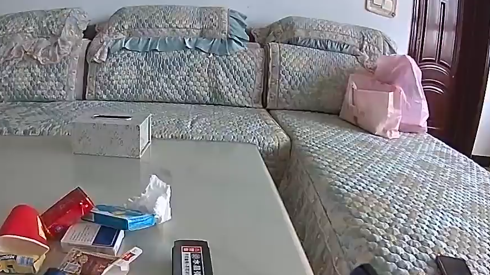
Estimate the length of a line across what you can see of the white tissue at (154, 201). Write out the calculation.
True size ≈ 5.8 cm
Endpoints: (143, 192), (171, 214)
Size in the image = √((171 − 143)² + (214 − 192)²) = 36 px
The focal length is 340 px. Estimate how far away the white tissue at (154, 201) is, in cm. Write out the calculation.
Distance = focal length × true size / size in the image = 340 × 5.8 / 36 = 54.8 cm
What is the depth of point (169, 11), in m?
1.689
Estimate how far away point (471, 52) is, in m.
2.132
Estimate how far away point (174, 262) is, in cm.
42.7
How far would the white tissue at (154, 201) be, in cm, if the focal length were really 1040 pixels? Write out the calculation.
Distance = focal length × true size / size in the image = 1040 × 5.8 / 36 = 167.6 cm
